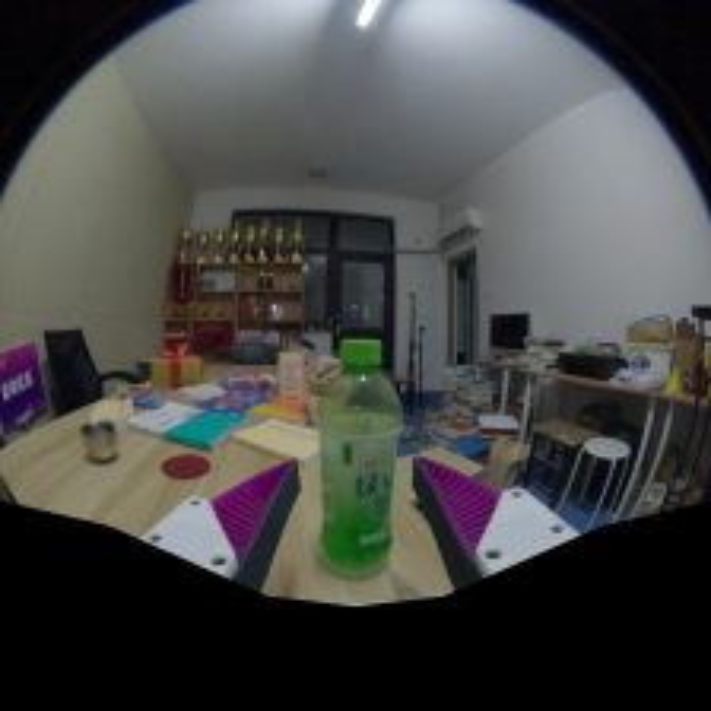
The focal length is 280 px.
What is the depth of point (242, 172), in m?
2.729
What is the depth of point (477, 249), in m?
2.953
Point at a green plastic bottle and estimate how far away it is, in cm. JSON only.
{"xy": [360, 414], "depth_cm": 16.8}
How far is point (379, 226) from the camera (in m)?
3.632
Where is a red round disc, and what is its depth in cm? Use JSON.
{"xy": [185, 465], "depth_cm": 36.4}
